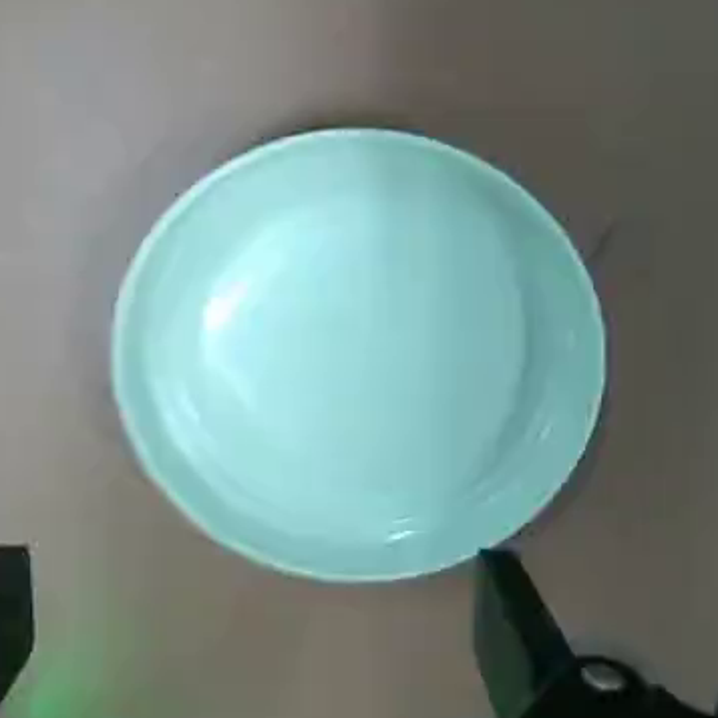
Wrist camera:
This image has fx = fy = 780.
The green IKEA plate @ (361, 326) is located 181 mm from the end effector's fingertips.
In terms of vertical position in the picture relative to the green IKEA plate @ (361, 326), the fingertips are further down.
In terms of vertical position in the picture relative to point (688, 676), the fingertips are further up.
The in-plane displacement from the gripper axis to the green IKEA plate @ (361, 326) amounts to 31 mm right and 21 mm up.
